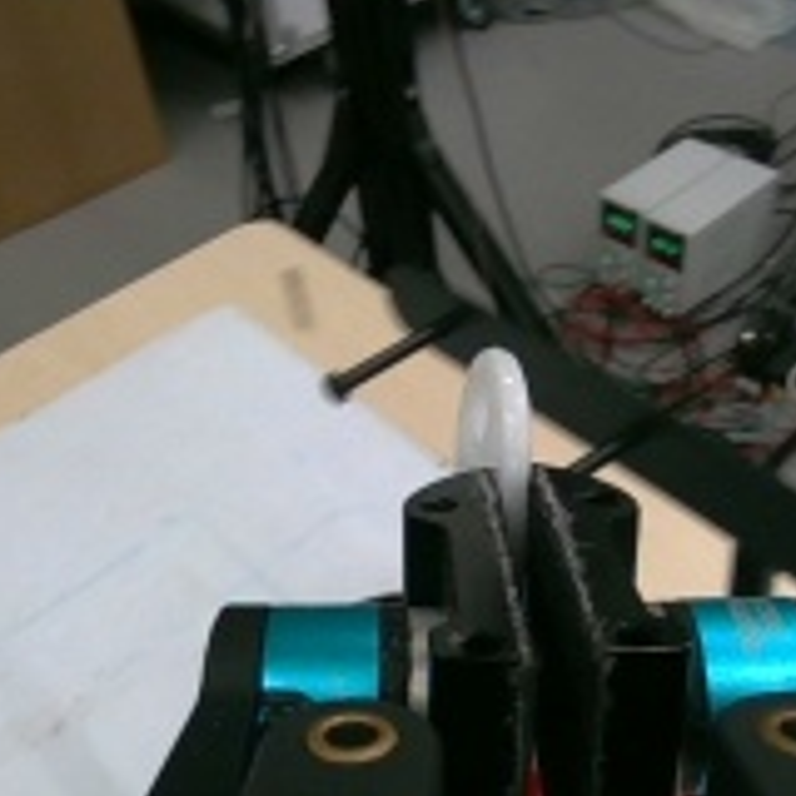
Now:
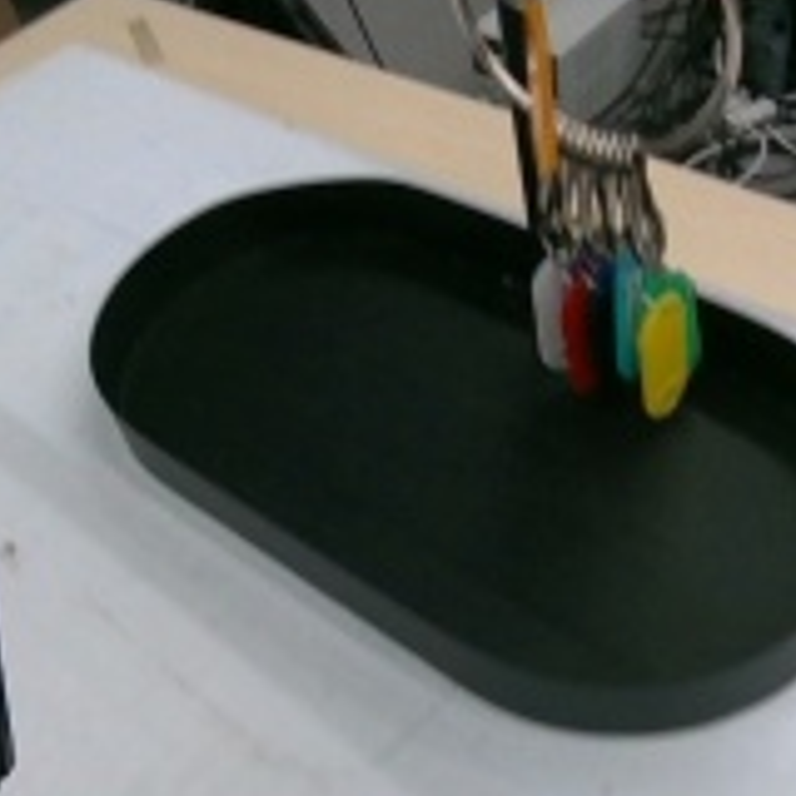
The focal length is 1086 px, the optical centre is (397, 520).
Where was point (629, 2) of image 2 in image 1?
[766, 185]
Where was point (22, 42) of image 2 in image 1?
[176, 280]
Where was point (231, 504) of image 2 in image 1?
out of view
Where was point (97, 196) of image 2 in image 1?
[238, 519]
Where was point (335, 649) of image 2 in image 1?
out of view
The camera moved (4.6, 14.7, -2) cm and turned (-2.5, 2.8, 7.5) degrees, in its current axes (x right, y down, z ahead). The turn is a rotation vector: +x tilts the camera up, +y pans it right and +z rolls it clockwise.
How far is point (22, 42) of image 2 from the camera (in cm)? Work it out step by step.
Same point in image 1: (176, 280)
Lens distortion: small
With the camera's turn undone = (176, 280) rotated by (2.5, -2.8, -7.5) degrees = (84, 262)
Shift in y = 262 - 42 = 220 px
Pixels from centre = 262 - 520 = -258 px
Depth = (focal length * move down - pixels from centre * move ahead) / shift = (1086 * 14.7 - (-258) * (-2)) / 220 = (15964.2 - 516) / 220 = 15448.2 / 220 = 70.2 cm
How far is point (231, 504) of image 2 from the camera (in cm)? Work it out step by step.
Same point in image 1: out of view, so can't triangulate
Depth by eye: about 35.2 cm
